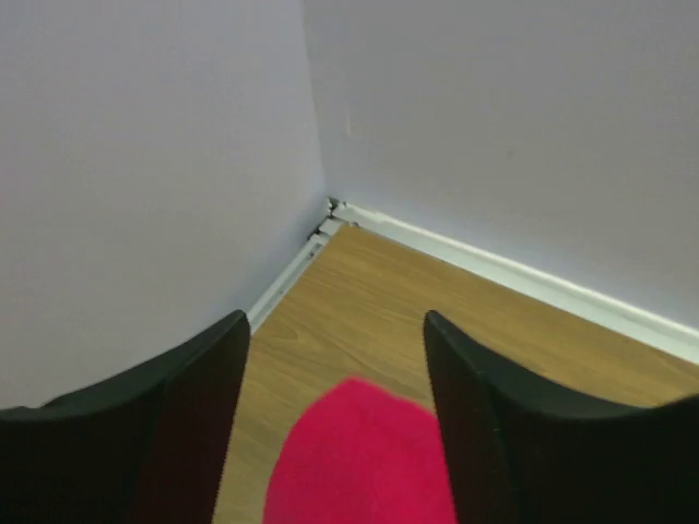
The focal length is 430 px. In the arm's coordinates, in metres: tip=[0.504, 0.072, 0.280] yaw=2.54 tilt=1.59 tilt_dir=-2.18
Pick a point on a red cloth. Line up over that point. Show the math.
Red cloth: at (360, 459)
Spot straight below the gripper: (351, 495)
Error right in the picture ≈ 0.008 m
Error up in the picture ≈ 0.027 m
Picture right, in the arm's axes = (cos(yaw), sin(yaw)) = (cos(2.54), sin(2.54)) = (-0.824, 0.566)
Picture up, in the arm's axes = (-sin(yaw), cos(yaw)) = (-0.566, -0.824)
Move = error right × picture right + error up × picture up = 0.008 × (-0.824, 0.566) + 0.027 × (-0.566, -0.824) = (-0.022, -0.018) m
Target = tip + move = (0.504, 0.072) + (-0.022, -0.018) = (0.482, 0.054) m
Length of the move = √((-0.022)² + (-0.018)²) = 0.028 m
Lined up already (within 0.02 m)? 0.028 ≥ 0.02, so no
